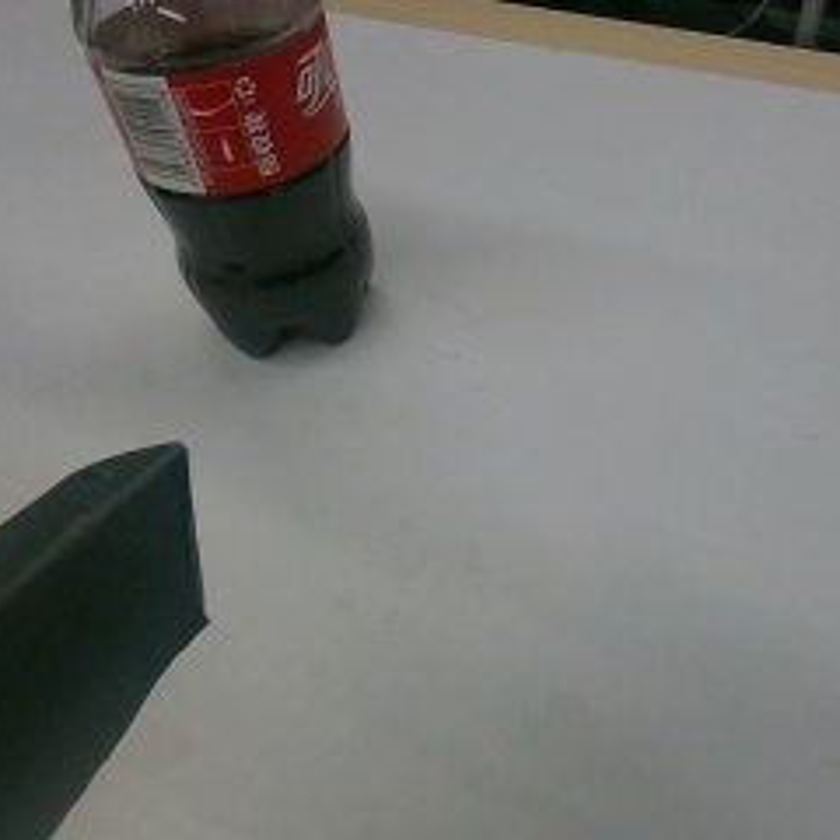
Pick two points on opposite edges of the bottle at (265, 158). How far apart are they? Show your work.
Actual size ≈ 5.6 cm
Opposite edges: (145, 184), (347, 141)
Apparent size = sqrt((347 - 145)^2 + (184 - 141)^2) = 207 px
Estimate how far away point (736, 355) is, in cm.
24.1
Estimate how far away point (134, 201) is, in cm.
32.6
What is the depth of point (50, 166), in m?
0.351
